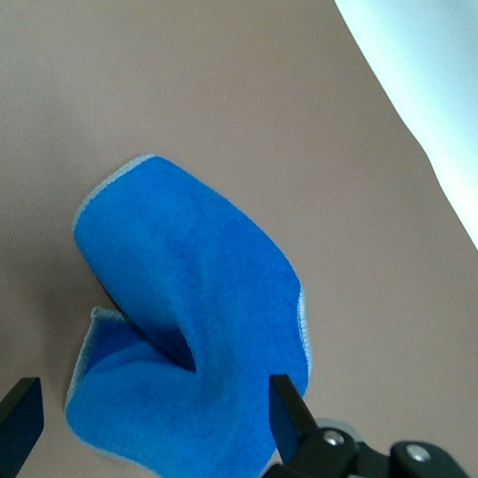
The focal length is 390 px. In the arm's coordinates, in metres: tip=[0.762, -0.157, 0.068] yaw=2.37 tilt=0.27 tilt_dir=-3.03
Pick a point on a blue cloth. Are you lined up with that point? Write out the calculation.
Blue cloth: at (167, 395)
Going straight down, the gripper lands at: (149, 364)
Error right in the image ≈ 0.009 m
Error up in the image ≈ -0.015 m
Image right, in the arm's axes = (cos(yaw), sin(yaw)) = (cos(2.37), sin(2.37)) = (-0.717, 0.697)
Image up, in the arm's axes = (-sin(yaw), cos(yaw)) = (-0.697, -0.717)
Move = error right × image right + error up × image up = 0.009 × (-0.717, 0.697) + (-0.015) × (-0.697, -0.717) = (0.004, 0.017) m
New position = tip + move = (0.762, -0.157) + (0.004, 0.017) = (0.766, -0.140) m
Length of the move = √(0.004² + 0.017²) = 0.017 m
Lined up (within 0.02 m)? 0.017 < 0.02, so yes
